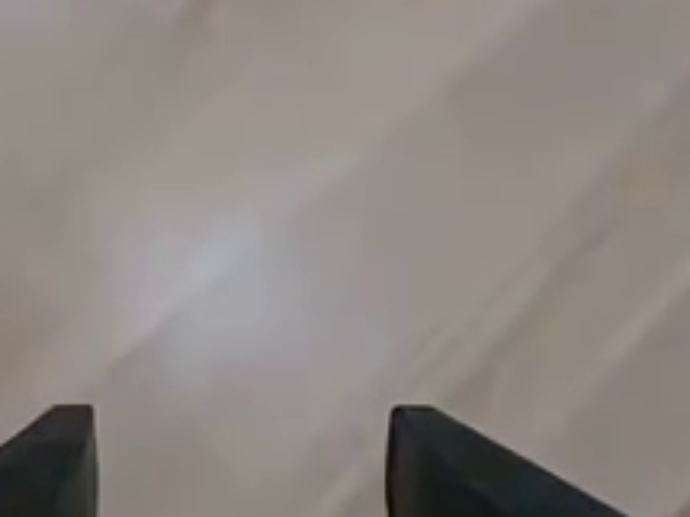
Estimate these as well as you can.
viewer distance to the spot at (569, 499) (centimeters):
8.7
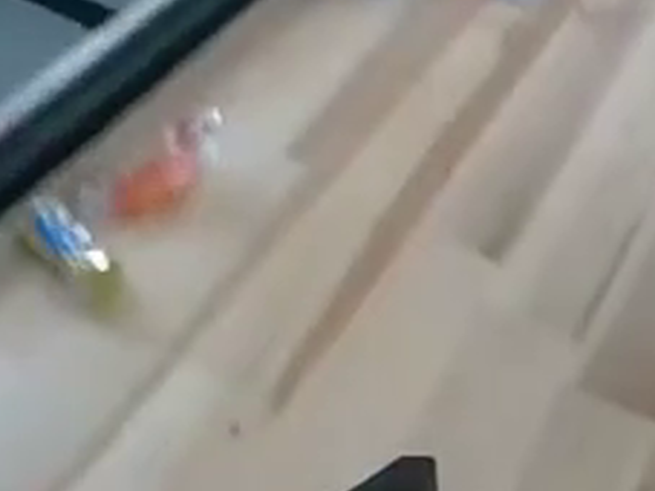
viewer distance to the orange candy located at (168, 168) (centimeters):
42.9
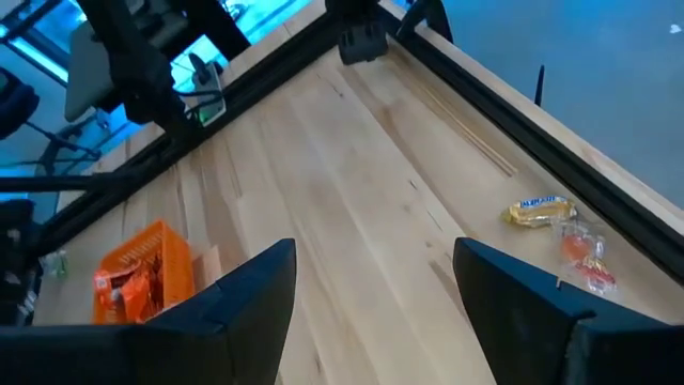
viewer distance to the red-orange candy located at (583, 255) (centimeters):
26.8
